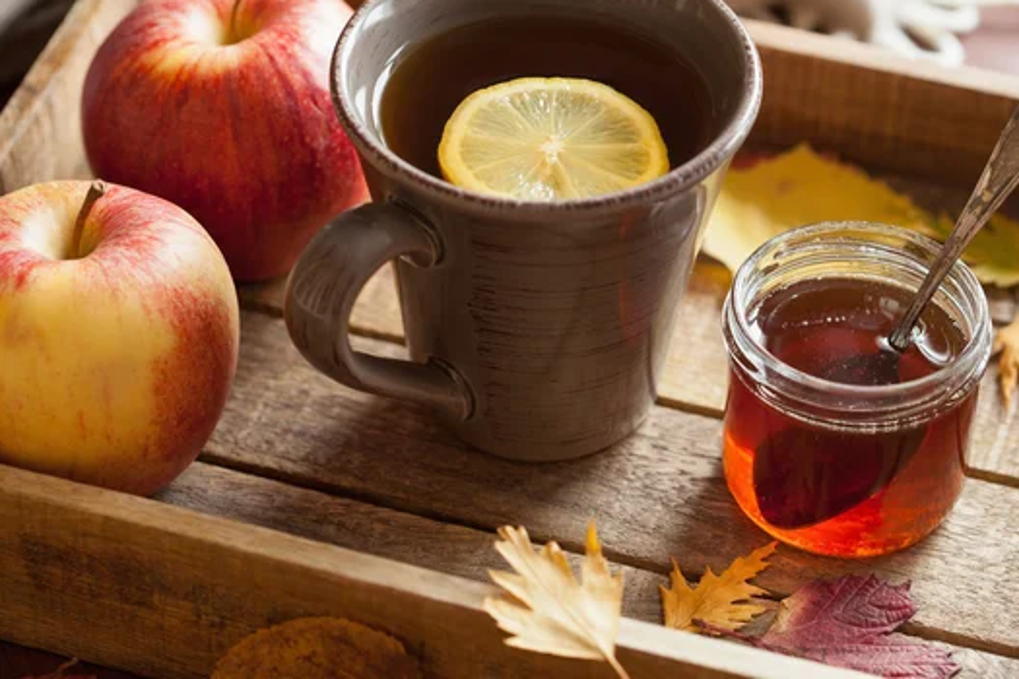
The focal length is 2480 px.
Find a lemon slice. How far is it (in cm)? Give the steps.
Location: (550, 140)
Endpoints: (443, 140), (664, 144)
Size in pixels = sqrt((664 - 443)^2 + (144 - 140)^2) = 221 px
True size: about 5.0 cm
Depth = focal length * true size / size in pixels = 2480 * 5.0 / 221 = 56.1 cm
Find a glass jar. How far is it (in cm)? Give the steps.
Location: (835, 423)
Endpoints: (843, 555), (854, 222)
Size in pixels = sqrt((854 - 843)^2 + (555 - 222)^2) = 333 px
True size: about 7.6 cm
Depth = focal length * true size / size in pixels = 2480 * 7.6 / 333 = 56.6 cm
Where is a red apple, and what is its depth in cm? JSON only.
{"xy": [230, 111], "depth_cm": 60.2}
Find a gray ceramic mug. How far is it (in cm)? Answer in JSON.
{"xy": [511, 264], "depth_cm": 53.6}
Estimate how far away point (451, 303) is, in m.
0.56
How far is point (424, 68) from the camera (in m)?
0.59
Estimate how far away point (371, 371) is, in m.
0.56
